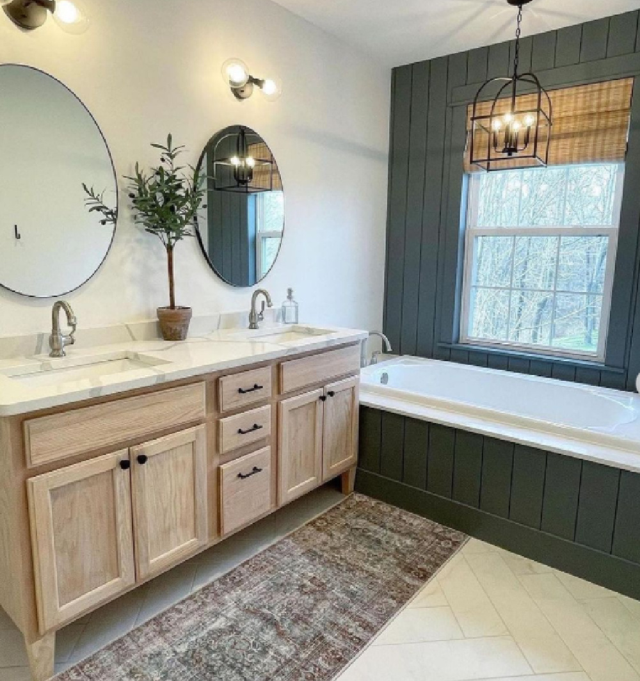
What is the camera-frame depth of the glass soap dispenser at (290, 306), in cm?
288.7
